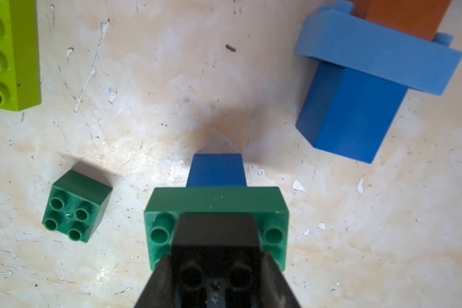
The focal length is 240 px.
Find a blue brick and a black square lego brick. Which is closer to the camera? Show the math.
Blue brick: pixel (216, 170), depth ≈ 13.9 cm
Black square lego brick: pixel (215, 238), depth ≈ 8.6 cm
Depths: 8.6 < 13.9
Closer to the camera: black square lego brick
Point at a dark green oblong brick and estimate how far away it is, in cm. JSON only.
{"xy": [215, 199], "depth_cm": 10.9}
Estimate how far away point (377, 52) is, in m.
0.106
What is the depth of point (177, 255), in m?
0.084
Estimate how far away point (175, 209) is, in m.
0.104
